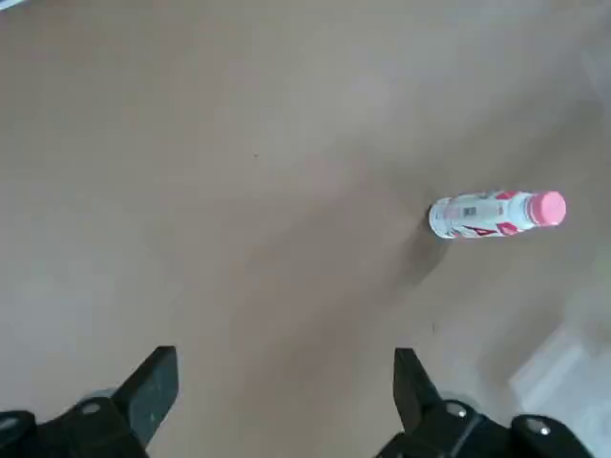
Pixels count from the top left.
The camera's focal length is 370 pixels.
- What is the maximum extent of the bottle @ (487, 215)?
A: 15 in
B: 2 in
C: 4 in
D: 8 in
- D
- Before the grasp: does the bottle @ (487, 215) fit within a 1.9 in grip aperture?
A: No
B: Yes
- A
